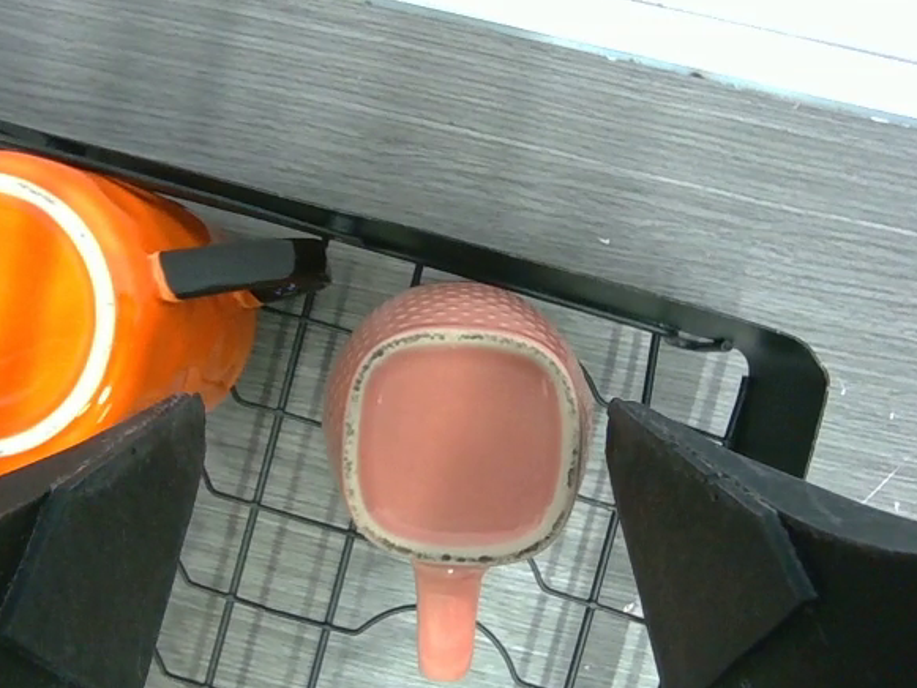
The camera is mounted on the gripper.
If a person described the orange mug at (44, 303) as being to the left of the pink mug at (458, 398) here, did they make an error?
No
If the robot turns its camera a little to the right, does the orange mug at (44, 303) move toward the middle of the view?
No
